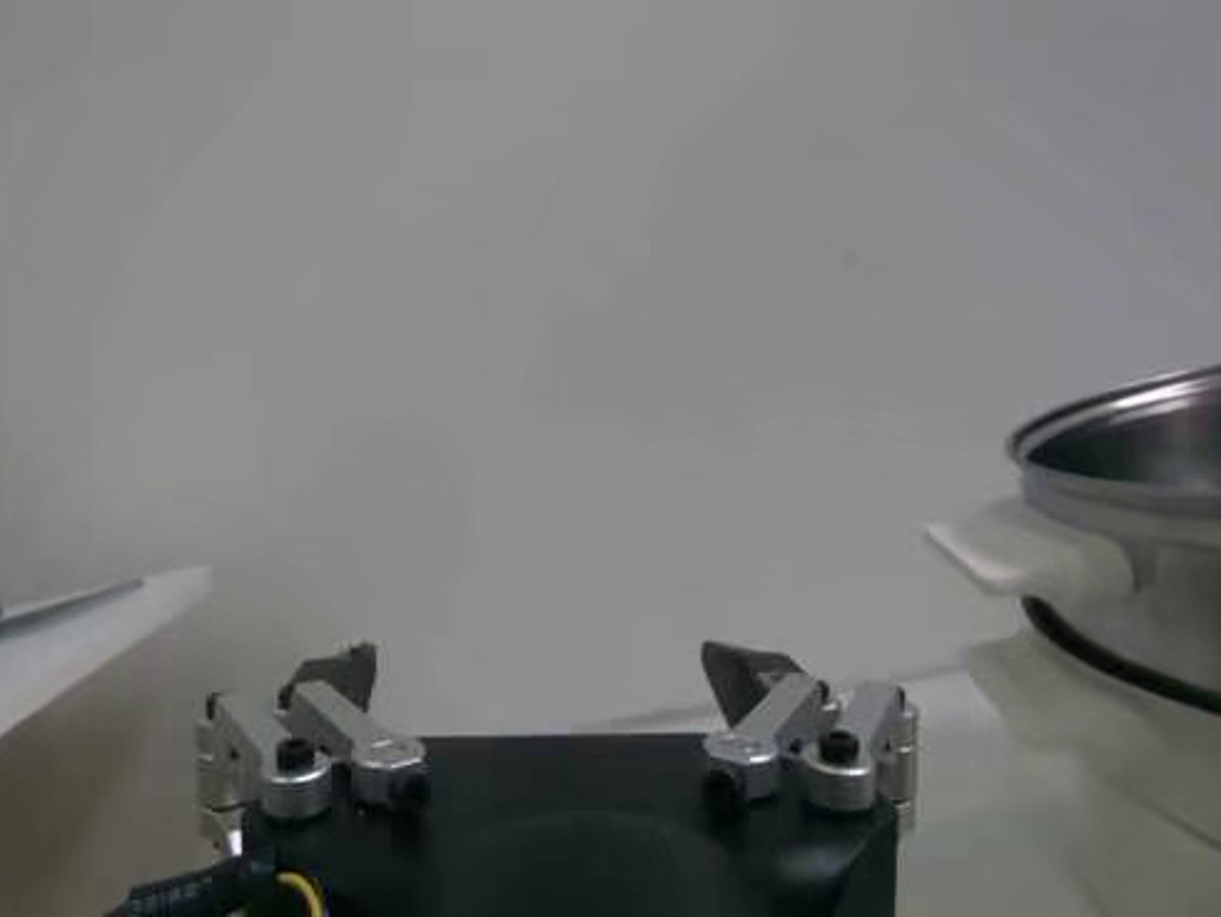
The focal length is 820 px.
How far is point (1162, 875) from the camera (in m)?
0.297
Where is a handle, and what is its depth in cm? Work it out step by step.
Pixel: (1025, 554)
Edge pixels: (952, 523), (1119, 597)
Size in the image = sqrt((1119 - 952)^2 + (597 - 523)^2) = 183 px
Physical size: about 7.0 cm
Depth = focal length * physical size / size in the image = 820 * 7.0 / 183 = 31.4 cm
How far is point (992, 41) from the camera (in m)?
0.560
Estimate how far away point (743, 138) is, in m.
0.589
